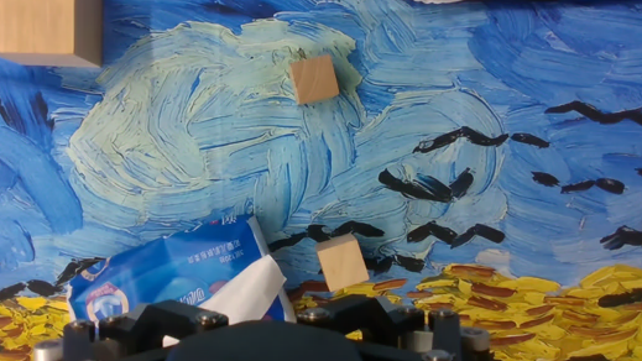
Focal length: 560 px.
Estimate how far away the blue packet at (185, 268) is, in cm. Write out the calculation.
True size: about 14.0 cm
Edges: (70, 310), (263, 241)
Apparent size = sqrt((263 - 70)^2 + (310 - 241)^2) = 205 px
Depth = focal length * true size / apparent size = 560 * 14.0 / 205 = 38.2 cm
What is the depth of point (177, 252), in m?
0.388
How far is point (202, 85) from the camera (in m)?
0.423
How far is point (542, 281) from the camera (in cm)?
42.8
